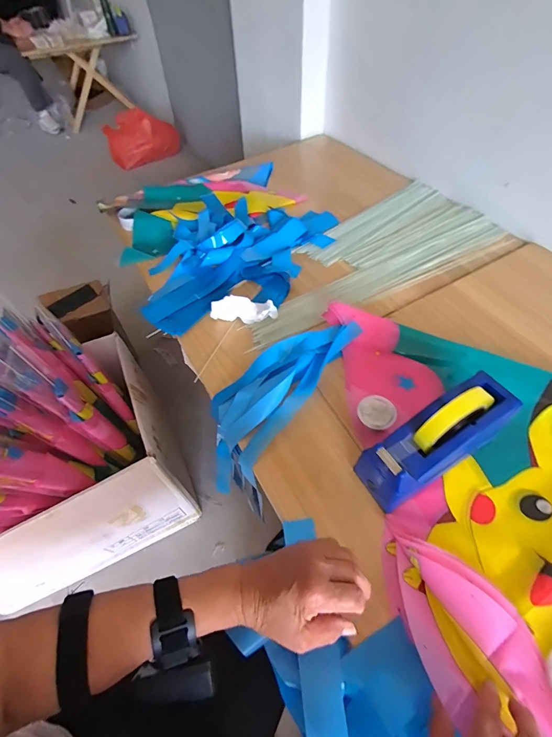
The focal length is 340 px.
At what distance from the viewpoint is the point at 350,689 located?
352 mm

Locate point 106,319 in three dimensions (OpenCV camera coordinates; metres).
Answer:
(-0.570, -0.165, 1.156)

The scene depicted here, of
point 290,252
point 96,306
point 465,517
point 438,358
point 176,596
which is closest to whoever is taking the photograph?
point 176,596

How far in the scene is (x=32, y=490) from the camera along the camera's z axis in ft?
1.762

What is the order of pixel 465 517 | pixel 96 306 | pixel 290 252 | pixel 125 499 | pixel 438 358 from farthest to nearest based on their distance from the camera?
1. pixel 96 306
2. pixel 290 252
3. pixel 125 499
4. pixel 438 358
5. pixel 465 517

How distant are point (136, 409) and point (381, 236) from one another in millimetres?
669

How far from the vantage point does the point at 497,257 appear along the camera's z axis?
0.756 meters

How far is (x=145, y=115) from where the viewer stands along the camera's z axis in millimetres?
2240

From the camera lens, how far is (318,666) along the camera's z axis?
0.362 meters

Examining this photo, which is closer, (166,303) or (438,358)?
(438,358)

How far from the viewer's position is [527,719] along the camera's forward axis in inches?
11.94

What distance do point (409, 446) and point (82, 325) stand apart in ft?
3.711

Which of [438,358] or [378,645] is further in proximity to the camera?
[438,358]

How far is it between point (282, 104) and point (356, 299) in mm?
1371

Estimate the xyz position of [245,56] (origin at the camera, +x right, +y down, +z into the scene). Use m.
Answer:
(-0.128, -1.300, 1.435)

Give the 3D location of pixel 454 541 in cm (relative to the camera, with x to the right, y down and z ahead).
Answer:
(21.6, 20.9, 41.6)

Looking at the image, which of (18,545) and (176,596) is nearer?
(176,596)

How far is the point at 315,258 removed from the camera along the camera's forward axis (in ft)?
2.568

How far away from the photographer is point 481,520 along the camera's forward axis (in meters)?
0.433

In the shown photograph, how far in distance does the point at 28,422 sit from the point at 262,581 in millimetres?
443

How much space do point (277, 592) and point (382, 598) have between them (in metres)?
0.152

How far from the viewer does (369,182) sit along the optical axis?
1.029 meters

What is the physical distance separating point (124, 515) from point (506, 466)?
2.260 ft
